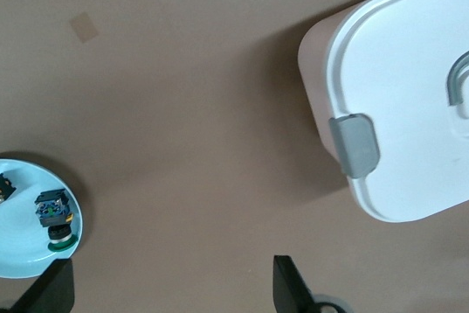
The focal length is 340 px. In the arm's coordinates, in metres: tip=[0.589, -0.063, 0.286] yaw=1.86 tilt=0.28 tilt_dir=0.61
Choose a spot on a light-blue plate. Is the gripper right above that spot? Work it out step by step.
Light-blue plate: at (4, 244)
Where the gripper would land: (166, 104)
Error right in the image ≈ -0.243 m
Error up in the image ≈ -0.192 m
Image right, in the arm's axes = (cos(yaw), sin(yaw)) = (cos(1.86), sin(1.86)) = (-0.285, 0.958)
Image up, in the arm's axes = (-sin(yaw), cos(yaw)) = (-0.958, -0.285)
Move = error right × image right + error up × image up = -0.243 × (-0.285, 0.958) + (-0.192) × (-0.958, -0.285) = (0.253, -0.178) m
Goal = tip + move = (0.589, -0.063) + (0.253, -0.178) = (0.842, -0.241) m
Length of the move = √(0.253² + (-0.178)²) = 0.309 m
Lined up (within 0.02 m)? 0.309 ≥ 0.02, so no
